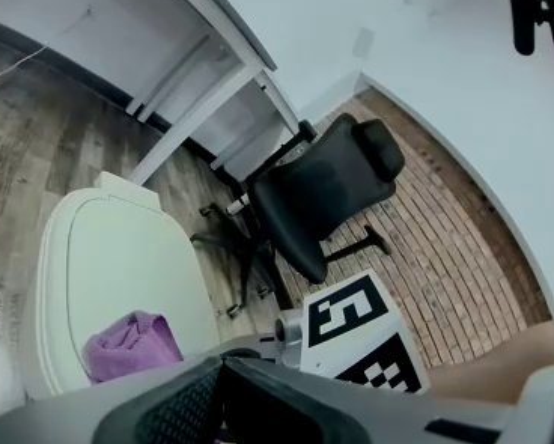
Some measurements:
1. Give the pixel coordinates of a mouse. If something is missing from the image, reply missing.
missing
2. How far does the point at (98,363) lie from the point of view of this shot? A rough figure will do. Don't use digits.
twelve centimetres
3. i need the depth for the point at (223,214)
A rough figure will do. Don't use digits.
one hundred twenty-six centimetres
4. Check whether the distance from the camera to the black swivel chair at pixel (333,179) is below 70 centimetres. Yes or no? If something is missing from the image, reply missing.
no
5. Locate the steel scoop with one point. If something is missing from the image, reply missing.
missing
